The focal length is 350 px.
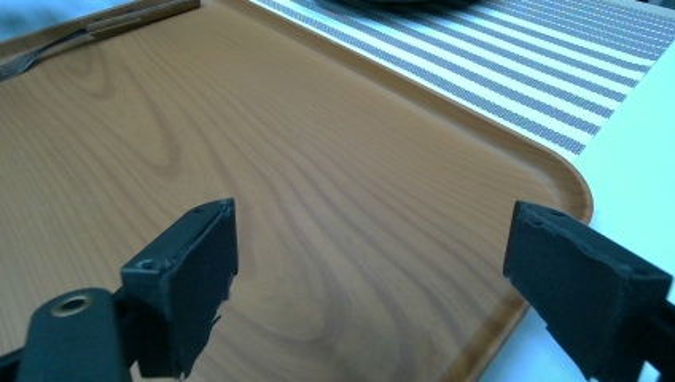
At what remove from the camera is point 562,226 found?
3.09 inches

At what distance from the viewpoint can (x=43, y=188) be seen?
0.182m

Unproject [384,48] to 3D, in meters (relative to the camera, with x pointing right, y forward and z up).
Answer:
(0.037, 0.272, 0.112)

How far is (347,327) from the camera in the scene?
13.2 centimetres

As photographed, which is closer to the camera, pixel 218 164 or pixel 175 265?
pixel 175 265

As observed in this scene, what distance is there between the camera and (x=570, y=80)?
239 millimetres

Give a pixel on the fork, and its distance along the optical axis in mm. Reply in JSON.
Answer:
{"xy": [102, 26], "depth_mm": 292}

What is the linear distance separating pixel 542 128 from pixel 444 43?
0.110m

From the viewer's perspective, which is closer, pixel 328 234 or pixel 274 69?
pixel 328 234

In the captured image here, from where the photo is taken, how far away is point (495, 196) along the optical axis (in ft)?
0.557

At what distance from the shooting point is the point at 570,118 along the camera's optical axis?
21.3cm

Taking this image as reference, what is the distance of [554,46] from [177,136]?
285 millimetres

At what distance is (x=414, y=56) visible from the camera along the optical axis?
264 millimetres

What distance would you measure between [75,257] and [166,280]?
0.130 m

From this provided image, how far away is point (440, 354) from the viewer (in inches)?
4.89

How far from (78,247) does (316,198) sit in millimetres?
112

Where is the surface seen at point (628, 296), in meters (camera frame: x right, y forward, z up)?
(0.052, 0.061, -0.019)

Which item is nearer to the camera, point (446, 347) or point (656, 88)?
point (446, 347)
